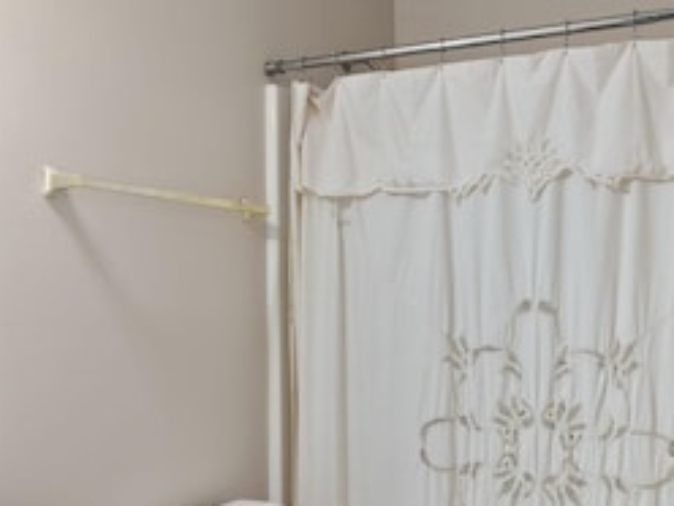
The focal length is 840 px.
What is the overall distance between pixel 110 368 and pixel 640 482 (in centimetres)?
114

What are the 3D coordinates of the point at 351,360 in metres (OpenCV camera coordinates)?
(0.04, 0.27, 2.08)

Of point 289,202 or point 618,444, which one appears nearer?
point 618,444

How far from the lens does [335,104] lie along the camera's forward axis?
2.14 m

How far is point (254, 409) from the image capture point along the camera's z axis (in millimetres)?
2120

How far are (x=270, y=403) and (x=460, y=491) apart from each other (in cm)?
55

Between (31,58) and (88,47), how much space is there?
147 millimetres

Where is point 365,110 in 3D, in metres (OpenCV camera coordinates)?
(0.07, -0.35, 2.10)

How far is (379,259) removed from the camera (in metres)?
2.05

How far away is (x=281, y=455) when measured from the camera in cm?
215

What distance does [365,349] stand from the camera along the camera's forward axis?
2.06m

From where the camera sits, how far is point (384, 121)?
2069 mm

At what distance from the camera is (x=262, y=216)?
2.16 m

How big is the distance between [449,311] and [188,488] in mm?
727

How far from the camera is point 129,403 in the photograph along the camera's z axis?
5.71 ft

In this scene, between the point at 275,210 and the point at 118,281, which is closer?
the point at 118,281

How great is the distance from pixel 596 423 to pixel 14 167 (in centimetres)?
128

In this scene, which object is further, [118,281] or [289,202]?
[289,202]

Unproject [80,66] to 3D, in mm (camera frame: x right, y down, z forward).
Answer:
(-495, -355, 1684)

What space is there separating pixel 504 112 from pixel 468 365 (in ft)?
1.92

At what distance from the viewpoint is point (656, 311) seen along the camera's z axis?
1743mm
